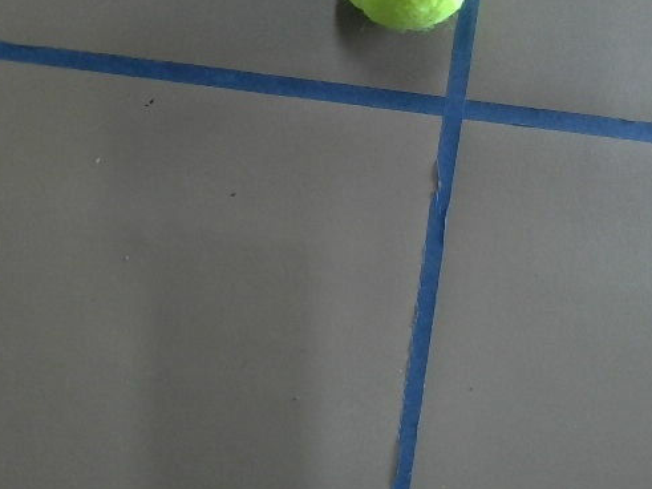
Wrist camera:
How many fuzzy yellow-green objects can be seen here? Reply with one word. One
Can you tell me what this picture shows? A flat grey-brown surface with small specks is crossed by strips of blue tape, and part of a fuzzy yellow-green object that looks like a tennis ball shows at the top edge.
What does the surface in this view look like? A plain, flat grey-brown surface
What's the range from the camera to the tape crossing near [456, 108]? Round it. Don't use digits. thirty-one centimetres
